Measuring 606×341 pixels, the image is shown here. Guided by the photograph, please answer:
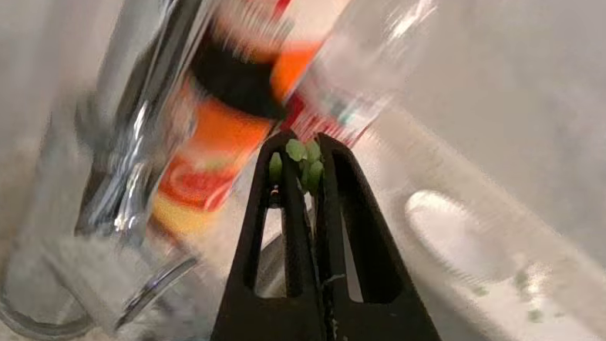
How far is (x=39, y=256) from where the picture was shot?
201 mm

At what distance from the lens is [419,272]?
0.462m

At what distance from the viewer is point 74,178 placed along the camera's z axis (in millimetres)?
177

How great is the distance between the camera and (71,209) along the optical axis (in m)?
0.184

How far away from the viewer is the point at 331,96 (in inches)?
12.51
